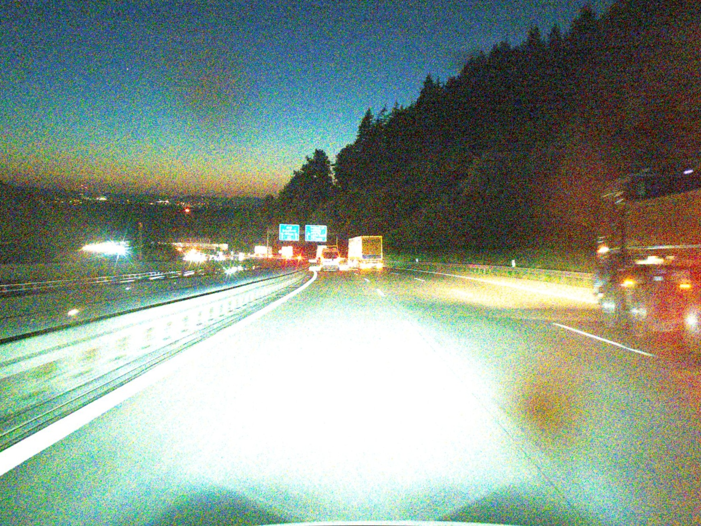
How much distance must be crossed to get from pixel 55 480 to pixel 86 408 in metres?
2.26

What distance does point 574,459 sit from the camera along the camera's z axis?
5600 millimetres

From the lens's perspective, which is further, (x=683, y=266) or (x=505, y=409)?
(x=683, y=266)

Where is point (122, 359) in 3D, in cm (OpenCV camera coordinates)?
(-334, 134, 1039)

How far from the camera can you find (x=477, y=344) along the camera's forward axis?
1313 centimetres

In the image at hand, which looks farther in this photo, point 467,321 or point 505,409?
point 467,321

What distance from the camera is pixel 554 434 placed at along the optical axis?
20.9 ft

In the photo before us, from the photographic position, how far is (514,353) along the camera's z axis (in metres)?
11.9

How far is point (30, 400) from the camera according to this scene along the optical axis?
739 centimetres

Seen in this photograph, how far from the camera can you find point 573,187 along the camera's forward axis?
62770mm

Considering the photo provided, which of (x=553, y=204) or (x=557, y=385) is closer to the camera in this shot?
(x=557, y=385)

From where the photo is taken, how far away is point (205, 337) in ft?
45.7

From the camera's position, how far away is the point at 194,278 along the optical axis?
1383 cm

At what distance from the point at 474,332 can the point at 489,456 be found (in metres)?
9.84

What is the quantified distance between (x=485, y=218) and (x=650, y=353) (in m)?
68.6

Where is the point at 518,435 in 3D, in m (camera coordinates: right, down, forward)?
(1.50, 1.46, 6.29)

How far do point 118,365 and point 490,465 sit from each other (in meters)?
6.10

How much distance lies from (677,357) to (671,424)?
5.33 metres

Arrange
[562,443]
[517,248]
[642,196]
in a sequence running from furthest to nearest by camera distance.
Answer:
1. [517,248]
2. [642,196]
3. [562,443]

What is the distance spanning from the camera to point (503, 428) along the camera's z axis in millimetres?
6571

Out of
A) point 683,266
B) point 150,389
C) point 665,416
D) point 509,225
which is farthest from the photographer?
point 509,225

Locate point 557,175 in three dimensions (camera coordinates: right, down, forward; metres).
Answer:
(21.09, -8.46, 71.86)

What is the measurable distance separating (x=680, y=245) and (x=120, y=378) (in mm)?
9809
